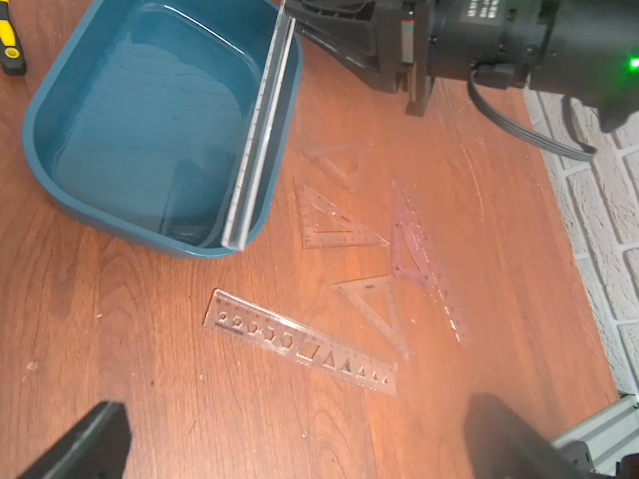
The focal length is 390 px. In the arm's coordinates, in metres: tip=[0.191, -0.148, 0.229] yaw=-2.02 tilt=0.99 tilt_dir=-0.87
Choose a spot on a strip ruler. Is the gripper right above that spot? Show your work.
Strip ruler: pixel (257, 326)
Where the gripper would land: (134, 377)
Offset right in the image: about 0.093 m
Offset up in the image: about 0.036 m
Image right, in the arm's axes = (cos(yaw), sin(yaw)) = (cos(-2.02), sin(-2.02)) = (-0.434, -0.901)
Image up, in the arm's axes = (-sin(yaw), cos(yaw)) = (0.901, -0.434)
Move = offset right * image right + offset up * image up = 0.093 * (-0.434, -0.901) + 0.036 * (0.901, -0.434) = (-0.008, -0.099) m
Target = tip + move = (0.191, -0.148) + (-0.008, -0.099) = (0.183, -0.247) m
Length of the move = sqrt((-0.008)^2 + (-0.099)^2) = 0.099 m
Lined up (within 0.02 m)? 0.099 >= 0.02, so no
